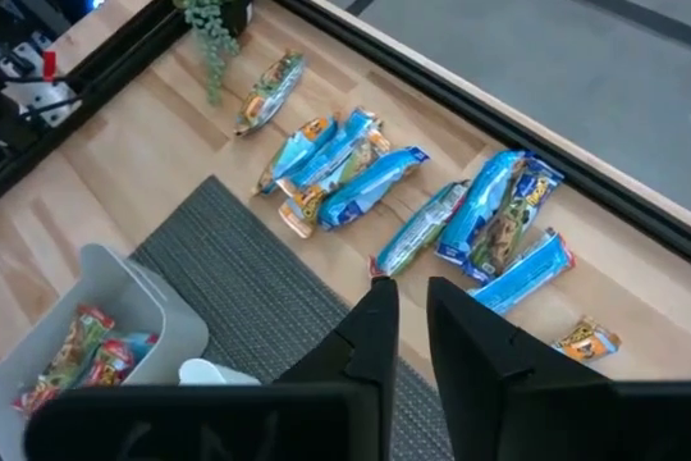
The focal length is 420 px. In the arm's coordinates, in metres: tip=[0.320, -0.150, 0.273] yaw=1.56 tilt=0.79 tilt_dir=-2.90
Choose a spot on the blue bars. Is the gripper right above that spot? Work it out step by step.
Blue bars: pixel (375, 187)
Going straight down, the gripper lands at: (471, 374)
Gap right in the picture ≈ -0.080 m
Gap up in the picture ≈ 0.175 m
Picture right, in the arm's axes = (cos(yaw), sin(yaw)) = (cos(1.56), sin(1.56)) = (0.011, 1.000)
Picture up, in the arm's axes = (-sin(yaw), cos(yaw)) = (-1.000, 0.011)
Move = gap right * picture right + gap up * picture up = -0.080 * (0.011, 1.000) + 0.175 * (-1.000, 0.011) = (-0.176, -0.078) m
Goal = tip + move = (0.320, -0.150) + (-0.176, -0.078) = (0.144, -0.228) m
Distance to move = sqrt((-0.176)^2 + (-0.078)^2) = 0.193 m
Lined up (within 0.02 m)? 0.193 >= 0.02, so no
